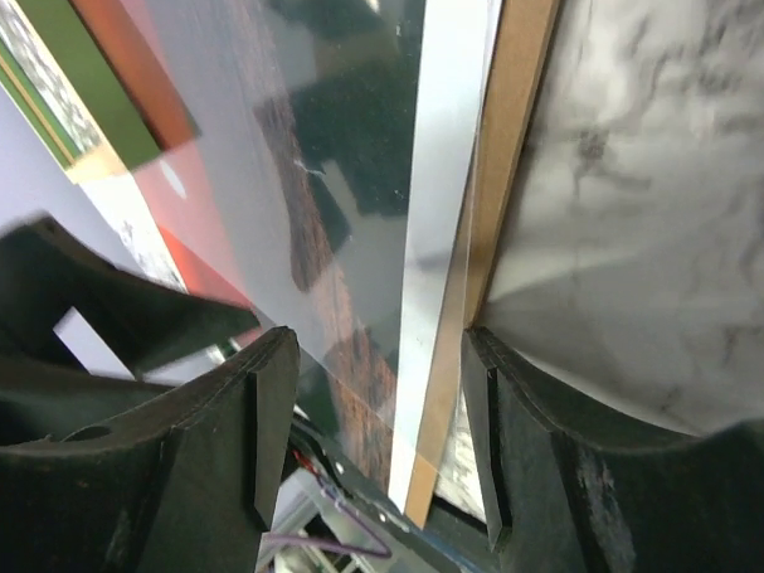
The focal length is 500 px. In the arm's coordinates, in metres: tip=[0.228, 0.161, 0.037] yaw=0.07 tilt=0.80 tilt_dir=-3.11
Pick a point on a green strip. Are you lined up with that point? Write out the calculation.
Green strip: pixel (42, 0)
Spot straight below the gripper: (426, 301)
Gap right in the picture ≈ -0.222 m
Gap up in the picture ≈ 0.042 m
Picture right, in the arm's axes = (cos(yaw), sin(yaw)) = (cos(0.07), sin(0.07)) = (0.998, 0.070)
Picture up, in the arm's axes = (-sin(yaw), cos(yaw)) = (-0.070, 0.998)
Move = gap right * picture right + gap up * picture up = -0.222 * (0.998, 0.070) + 0.042 * (-0.070, 0.998) = (-0.224, 0.026) m
Target = tip + move = (0.228, 0.161) + (-0.224, 0.026) = (0.004, 0.187) m
Length of the move = sqrt((-0.224)^2 + 0.026^2) = 0.226 m
Lined up (within 0.02 m)? 0.226 >= 0.02, so no
